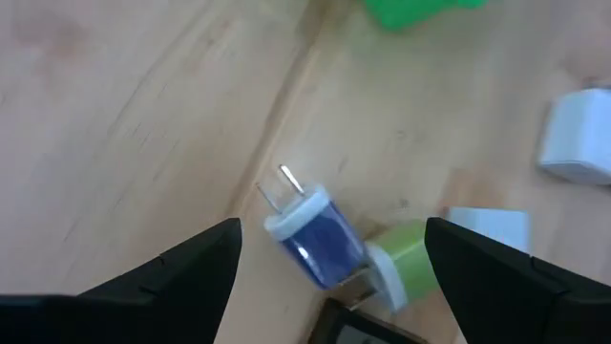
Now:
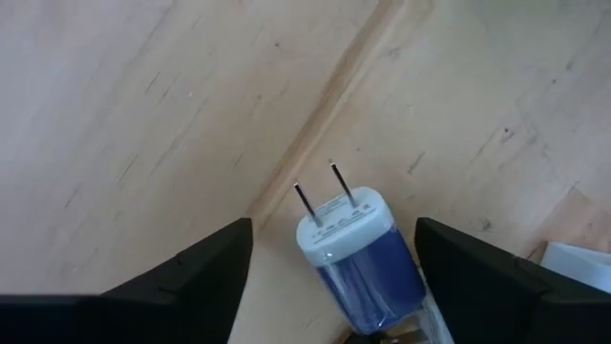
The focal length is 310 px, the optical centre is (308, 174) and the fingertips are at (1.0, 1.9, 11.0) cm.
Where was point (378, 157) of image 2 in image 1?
[315, 161]
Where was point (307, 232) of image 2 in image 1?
[274, 217]
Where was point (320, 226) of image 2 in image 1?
[281, 213]
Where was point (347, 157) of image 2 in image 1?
[293, 162]
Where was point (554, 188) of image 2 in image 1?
[440, 169]
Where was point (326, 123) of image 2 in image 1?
[273, 140]
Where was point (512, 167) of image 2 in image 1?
[409, 158]
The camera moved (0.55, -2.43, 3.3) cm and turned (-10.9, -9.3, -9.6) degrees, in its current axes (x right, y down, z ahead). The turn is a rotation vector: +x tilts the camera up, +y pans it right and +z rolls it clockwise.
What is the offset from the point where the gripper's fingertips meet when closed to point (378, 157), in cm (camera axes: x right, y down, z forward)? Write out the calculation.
In image 1: (315, 161)
Lens distortion: small
Without the rotation = (315, 161) rotated by (10.9, 9.3, 9.6) degrees = (374, 106)
Parallax in y = 106 - 157 = -51 px
Pixels from centre = 106 - 174 = -68 px
Depth = (focal length × move down - pixels from centre × move ahead) / parallax = (310 × (-2.43) - (-68) × 3.3) / (-51) = (-753.3 - (-224.4)) / (-51) = -528.9 / (-51) = 10.4 cm
Right of the camera = (x - centre x) × depth / focal length = (378 - 308) × 10.4 / 310 = 2.3 cm
Down from the camera = (y - centre y) × depth / focal length = (157 - 174) × 10.4 / 310 = -0.6 cm
Offset = (right, down, depth) - fingertips = (2.3, -0.6, 10.4) - (1.0, 1.9, 11.0) = (1.3, -2.5, -0.6) cm
Between the fingers? no
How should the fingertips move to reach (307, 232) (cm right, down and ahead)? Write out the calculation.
In image 1: (274, 217)
Lens distortion: small
Without the rotation = (274, 217) rotated by (10.9, 9.3, 9.6) degrees = (323, 156)
Parallax in y = 156 - 232 = -76 px
Pixels from centre = 156 - 174 = -18 px
Depth = (focal length × move down - pixels from centre × move ahead) / parallax = (310 × (-2.43) - (-18) × 3.3) / (-76) = (-753.3 - (-59.4)) / (-76) = -693.9 / (-76) = 9.1 cm
Right of the camera = (x - centre x) × depth / focal length = (307 - 308) × 9.1 / 310 = 0.0 cm
Down from the camera = (y - centre y) × depth / focal length = (232 - 174) × 9.1 / 310 = 1.7 cm
Offset = (right, down, depth) - fingertips = (0.0, 1.7, 9.1) - (1.0, 1.9, 11.0) = (-1.0, -0.2, -1.9) cm
Between the fingers? yes
